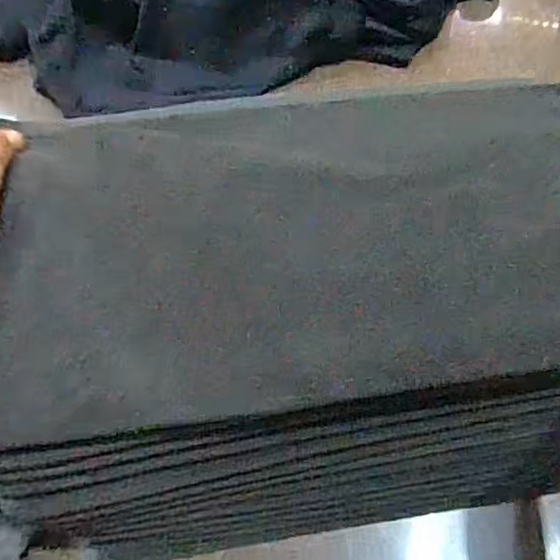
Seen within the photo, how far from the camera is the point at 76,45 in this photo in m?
0.875

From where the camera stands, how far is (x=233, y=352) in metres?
0.533

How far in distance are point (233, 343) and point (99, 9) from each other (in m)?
0.579

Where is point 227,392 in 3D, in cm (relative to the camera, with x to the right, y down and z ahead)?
(-4.2, 9.9, 53.3)

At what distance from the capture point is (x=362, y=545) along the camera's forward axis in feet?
1.858

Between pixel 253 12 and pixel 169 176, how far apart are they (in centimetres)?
45.5

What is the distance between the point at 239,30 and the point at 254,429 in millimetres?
570

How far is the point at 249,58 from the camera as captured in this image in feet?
2.777

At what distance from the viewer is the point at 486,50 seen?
90.2 centimetres

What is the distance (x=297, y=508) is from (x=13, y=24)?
0.773m

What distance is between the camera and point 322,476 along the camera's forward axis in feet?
1.815

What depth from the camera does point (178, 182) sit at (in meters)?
0.495

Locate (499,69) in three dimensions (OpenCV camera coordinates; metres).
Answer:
(0.343, -0.326, 0.883)

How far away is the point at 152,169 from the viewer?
1.585 feet

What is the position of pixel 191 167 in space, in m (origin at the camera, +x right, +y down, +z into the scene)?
(-0.067, -0.090, 0.490)

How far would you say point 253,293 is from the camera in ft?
1.727
